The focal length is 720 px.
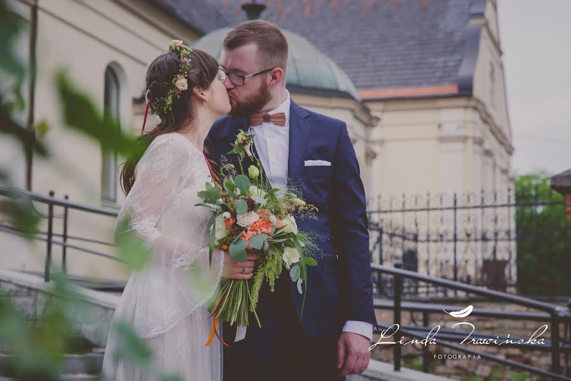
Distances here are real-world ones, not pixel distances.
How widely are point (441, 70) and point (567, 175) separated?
1800 cm

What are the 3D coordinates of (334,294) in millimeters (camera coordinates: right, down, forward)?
(194, 418, 2867)

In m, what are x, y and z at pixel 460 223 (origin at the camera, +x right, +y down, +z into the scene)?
(5.13, 0.98, 21.03)

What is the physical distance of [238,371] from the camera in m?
2.70

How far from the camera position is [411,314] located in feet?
23.1

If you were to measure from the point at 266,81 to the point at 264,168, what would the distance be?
37 centimetres

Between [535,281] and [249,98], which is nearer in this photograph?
[249,98]

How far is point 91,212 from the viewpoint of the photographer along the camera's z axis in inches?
32.3

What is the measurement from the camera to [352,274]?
2.84 metres

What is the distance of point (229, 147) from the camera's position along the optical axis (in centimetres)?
302

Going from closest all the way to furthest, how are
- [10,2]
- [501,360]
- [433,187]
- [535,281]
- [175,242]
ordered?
[10,2]
[175,242]
[501,360]
[535,281]
[433,187]

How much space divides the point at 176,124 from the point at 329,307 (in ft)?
3.07

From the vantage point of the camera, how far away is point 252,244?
2.45m

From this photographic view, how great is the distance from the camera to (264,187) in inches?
105

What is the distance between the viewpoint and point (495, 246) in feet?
45.7

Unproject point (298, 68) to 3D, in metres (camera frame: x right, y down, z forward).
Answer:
(0.27, -2.53, 14.84)

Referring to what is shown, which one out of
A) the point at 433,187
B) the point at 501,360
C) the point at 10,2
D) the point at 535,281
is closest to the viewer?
the point at 10,2

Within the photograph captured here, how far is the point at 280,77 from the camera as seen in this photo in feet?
9.83

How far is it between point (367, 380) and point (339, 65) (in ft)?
65.8

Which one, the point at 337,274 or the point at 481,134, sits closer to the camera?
the point at 337,274

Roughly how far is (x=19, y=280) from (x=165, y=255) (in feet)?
7.38

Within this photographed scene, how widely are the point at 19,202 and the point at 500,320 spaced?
11500 millimetres

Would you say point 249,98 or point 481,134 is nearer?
point 249,98
